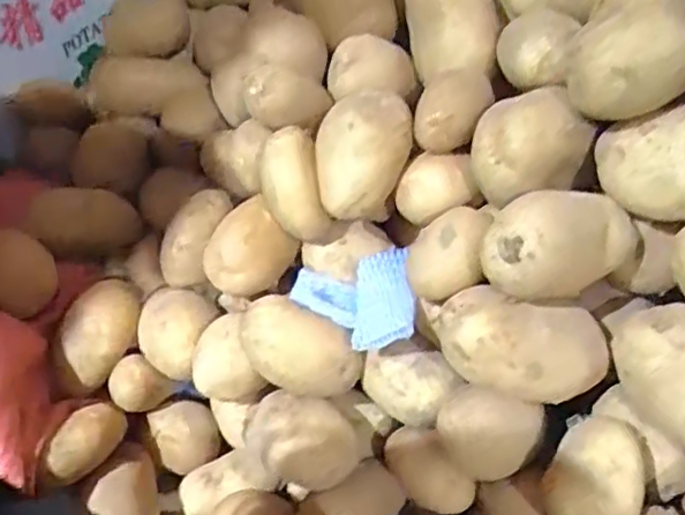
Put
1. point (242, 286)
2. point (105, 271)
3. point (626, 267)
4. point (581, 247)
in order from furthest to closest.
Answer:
point (105, 271) > point (242, 286) > point (626, 267) > point (581, 247)

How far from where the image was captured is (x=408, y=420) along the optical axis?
60.1 centimetres

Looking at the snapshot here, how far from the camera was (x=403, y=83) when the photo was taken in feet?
2.20

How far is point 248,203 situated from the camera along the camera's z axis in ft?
2.20

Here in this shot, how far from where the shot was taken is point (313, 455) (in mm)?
595

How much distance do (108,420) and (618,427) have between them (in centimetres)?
42.8

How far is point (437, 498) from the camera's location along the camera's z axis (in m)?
0.56

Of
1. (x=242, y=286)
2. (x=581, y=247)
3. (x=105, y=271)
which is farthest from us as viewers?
(x=105, y=271)

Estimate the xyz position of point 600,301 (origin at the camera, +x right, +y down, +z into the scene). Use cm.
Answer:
(21.2, 3.6, 60.3)

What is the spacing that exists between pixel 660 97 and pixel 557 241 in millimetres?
127

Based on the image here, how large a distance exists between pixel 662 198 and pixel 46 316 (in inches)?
21.81

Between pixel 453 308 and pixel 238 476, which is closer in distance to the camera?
pixel 453 308

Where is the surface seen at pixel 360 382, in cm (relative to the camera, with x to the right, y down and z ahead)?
(1.5, 10.8, 63.1)

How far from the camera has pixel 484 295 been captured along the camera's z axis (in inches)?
21.39

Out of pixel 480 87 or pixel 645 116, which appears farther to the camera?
pixel 480 87

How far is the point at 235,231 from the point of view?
646mm

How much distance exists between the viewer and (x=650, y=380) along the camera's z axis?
0.51 metres

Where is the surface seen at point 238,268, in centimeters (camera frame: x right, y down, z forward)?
(-9.0, 0.9, 63.1)

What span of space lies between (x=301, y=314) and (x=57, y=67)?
507 millimetres

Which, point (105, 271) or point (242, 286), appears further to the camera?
point (105, 271)

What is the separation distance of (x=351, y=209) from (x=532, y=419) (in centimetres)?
21.6

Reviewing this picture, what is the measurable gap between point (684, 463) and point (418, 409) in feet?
0.65

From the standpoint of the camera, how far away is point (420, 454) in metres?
0.57
